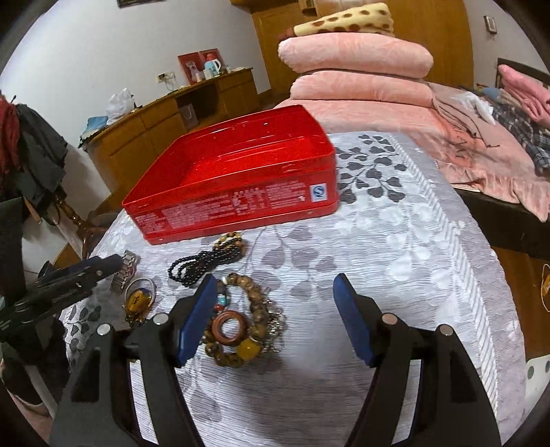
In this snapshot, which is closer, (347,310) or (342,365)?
(347,310)

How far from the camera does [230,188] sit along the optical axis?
7.48 inches

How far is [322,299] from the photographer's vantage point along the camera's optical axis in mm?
153

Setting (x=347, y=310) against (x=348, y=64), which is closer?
(x=347, y=310)

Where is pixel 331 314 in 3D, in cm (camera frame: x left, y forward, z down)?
(-4.1, 14.2, 6.5)

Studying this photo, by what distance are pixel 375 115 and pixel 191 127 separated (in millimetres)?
1680

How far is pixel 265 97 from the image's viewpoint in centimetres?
320.3

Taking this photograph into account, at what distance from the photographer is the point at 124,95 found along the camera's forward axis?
110.4 cm

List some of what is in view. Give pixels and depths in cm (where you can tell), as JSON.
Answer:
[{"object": "metal watch", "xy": [125, 271], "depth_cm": 20.5}, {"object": "black bead necklace", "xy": [206, 261]}, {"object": "red tin box", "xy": [233, 179], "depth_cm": 18.4}]

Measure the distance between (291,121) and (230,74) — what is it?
224.6cm

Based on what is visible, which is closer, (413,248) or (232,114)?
(413,248)

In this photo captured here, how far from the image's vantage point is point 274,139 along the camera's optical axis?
14.86 inches

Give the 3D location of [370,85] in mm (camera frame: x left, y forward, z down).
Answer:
(-369, 633, -551)

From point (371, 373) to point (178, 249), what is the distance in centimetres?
22.7

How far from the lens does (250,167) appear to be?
1.096 feet

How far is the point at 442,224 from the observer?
16.9 cm

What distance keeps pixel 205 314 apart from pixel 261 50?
14.093 ft

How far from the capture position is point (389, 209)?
0.662ft
